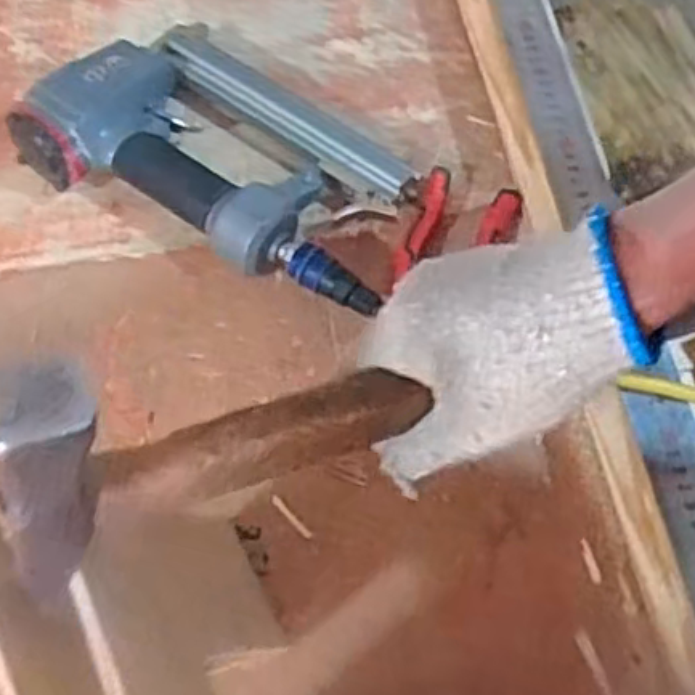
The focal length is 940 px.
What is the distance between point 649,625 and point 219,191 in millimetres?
359

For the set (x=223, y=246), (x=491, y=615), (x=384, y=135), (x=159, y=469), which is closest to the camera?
(x=159, y=469)

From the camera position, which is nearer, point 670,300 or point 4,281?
point 670,300

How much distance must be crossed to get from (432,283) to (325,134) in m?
0.288

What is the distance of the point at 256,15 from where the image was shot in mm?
722

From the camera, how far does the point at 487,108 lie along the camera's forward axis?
0.665 meters

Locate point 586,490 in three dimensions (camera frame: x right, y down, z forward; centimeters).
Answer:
(13.1, 7.8, 51.7)

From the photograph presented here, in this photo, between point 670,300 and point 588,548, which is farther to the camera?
point 588,548

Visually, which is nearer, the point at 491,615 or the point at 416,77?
the point at 491,615

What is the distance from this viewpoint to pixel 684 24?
1.667 m

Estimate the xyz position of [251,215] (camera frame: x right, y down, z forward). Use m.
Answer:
(-0.059, -0.081, 0.575)

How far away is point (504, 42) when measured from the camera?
637 millimetres

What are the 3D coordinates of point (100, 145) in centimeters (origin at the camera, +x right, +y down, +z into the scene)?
(-16.1, -13.2, 60.8)

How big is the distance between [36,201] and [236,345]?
0.592 feet

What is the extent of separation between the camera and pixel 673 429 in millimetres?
517

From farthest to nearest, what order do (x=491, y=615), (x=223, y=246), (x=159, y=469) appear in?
(x=223, y=246), (x=491, y=615), (x=159, y=469)

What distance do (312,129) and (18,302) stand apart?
22.9cm

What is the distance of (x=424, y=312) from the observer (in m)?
0.368

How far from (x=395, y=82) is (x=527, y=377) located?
38.1 centimetres

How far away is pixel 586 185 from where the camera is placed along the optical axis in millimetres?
582

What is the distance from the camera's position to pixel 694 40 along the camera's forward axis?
164.4 centimetres

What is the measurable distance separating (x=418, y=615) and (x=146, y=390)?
0.700 feet

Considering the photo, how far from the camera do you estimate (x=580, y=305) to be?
1.175 feet
